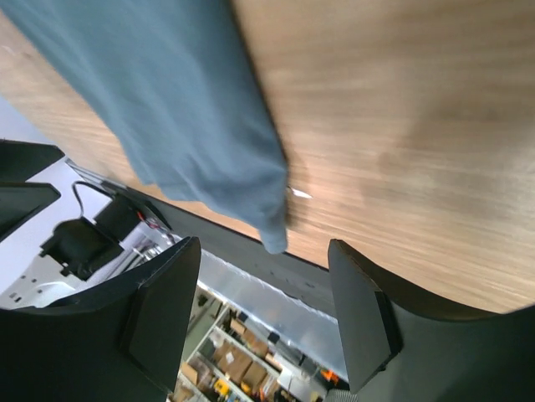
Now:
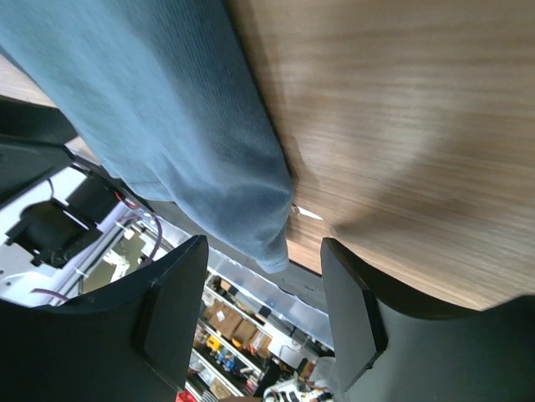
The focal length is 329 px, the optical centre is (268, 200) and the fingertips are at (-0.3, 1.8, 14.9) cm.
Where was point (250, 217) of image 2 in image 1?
[255, 193]
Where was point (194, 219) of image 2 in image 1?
[211, 206]
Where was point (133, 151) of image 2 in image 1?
[165, 156]
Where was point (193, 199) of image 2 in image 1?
[212, 189]
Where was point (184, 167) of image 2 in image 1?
[206, 163]
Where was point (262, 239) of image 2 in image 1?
[264, 211]
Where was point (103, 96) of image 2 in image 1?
[149, 107]
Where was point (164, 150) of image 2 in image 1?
[190, 149]
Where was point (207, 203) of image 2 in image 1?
[223, 190]
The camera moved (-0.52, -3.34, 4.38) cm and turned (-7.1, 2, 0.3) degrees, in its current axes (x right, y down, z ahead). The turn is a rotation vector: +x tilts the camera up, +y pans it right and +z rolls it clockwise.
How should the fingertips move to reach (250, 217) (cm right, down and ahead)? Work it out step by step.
In image 1: (255, 193)
Lens distortion: small
With the camera's turn undone = (255, 193) rotated by (7.1, -2, -0.3) degrees = (243, 152)
Parallax in y = 152 − 217 = -65 px
Pixels from centre = 152 − 200 = -48 px
Depth = (focal length × move down − pixels from centre × move ahead) / parallax = (329 × (-3.34) − (-48) × 4.38) / (-65) = (-1098.86 − (-210.24)) / (-65) = -888.62 / (-65) = 13.7 cm
Right of the camera = (x − centre x) × depth / focal length = (250 − 268) × 13.7 / 329 = -0.7 cm
Down from the camera = (y − centre y) × depth / focal length = (217 − 200) × 13.7 / 329 = 0.7 cm
Offset = (right, down, depth) − fingertips = (-0.7, 0.7, 13.7) − (-0.3, 1.8, 14.9) = (-0.4, -1.1, -1.2) cm
Between the fingers? maybe
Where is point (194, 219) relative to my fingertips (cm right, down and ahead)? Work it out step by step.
In image 1: (211, 206)
Lens distortion: small
With the camera's turn undone = (211, 206) rotated by (7.1, -2, -0.3) degrees = (199, 165)
Parallax in y = 165 − 219 = -54 px
Pixels from centre = 165 − 200 = -35 px
Depth = (focal length × move down − pixels from centre × move ahead) / parallax = (329 × (-3.34) − (-35) × 4.38) / (-54) = (-1098.86 − (-153.3)) / (-54) = -945.56 / (-54) = 17.5 cm
Right of the camera = (x − centre x) × depth / focal length = (194 − 268) × 17.5 / 329 = -3.9 cm
Down from the camera = (y − centre y) × depth / focal length = (219 − 200) × 17.5 / 329 = 1.0 cm
Offset = (right, down, depth) − fingertips = (-3.9, 1.0, 17.5) − (-0.3, 1.8, 14.9) = (-3.6, -0.8, 2.6) cm
Between the fingers? no
